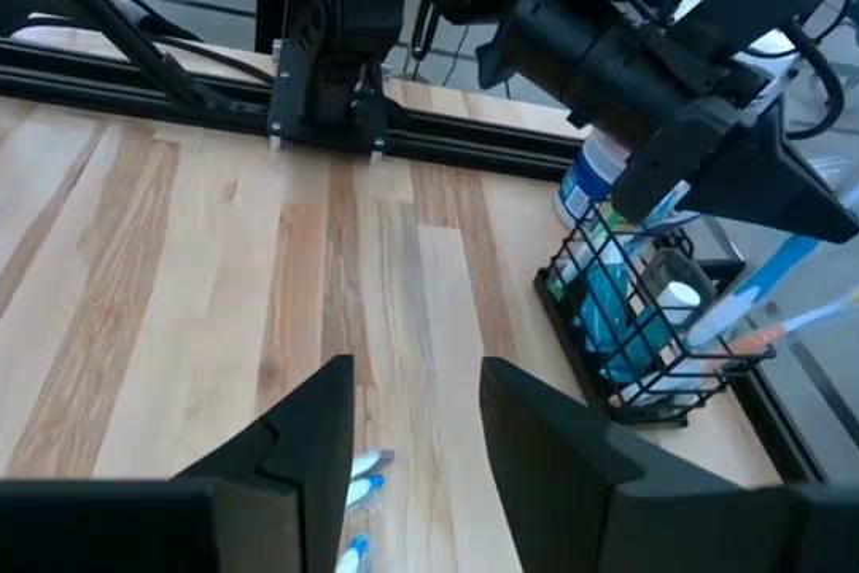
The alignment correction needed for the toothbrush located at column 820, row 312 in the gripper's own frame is 271 millimeters to the right and 71 millimeters down.
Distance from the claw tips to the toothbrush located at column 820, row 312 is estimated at 343 millimeters.
